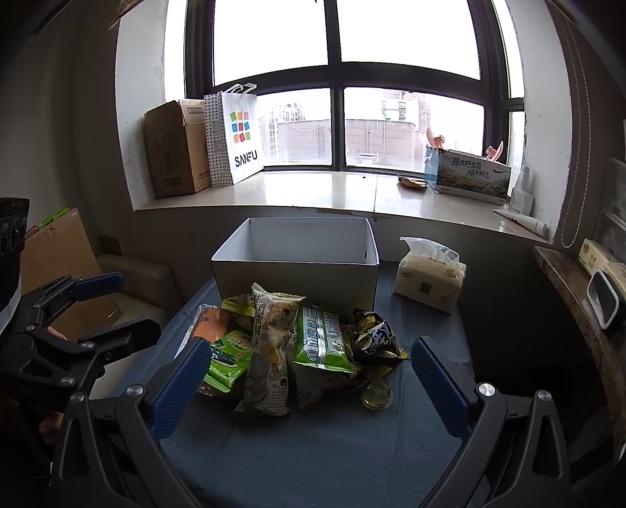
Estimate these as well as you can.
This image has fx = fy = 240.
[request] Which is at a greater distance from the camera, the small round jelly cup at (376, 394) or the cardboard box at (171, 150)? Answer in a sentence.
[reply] Of the small round jelly cup at (376, 394) and the cardboard box at (171, 150), the camera is farther from the cardboard box.
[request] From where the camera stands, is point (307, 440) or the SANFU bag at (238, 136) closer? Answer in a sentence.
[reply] Of point (307, 440) and the SANFU bag at (238, 136), the one in front from the camera's view is point (307, 440).
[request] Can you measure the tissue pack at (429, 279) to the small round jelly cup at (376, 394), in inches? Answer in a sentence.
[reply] The actual distance between the tissue pack at (429, 279) and the small round jelly cup at (376, 394) is close to 9.6 inches.
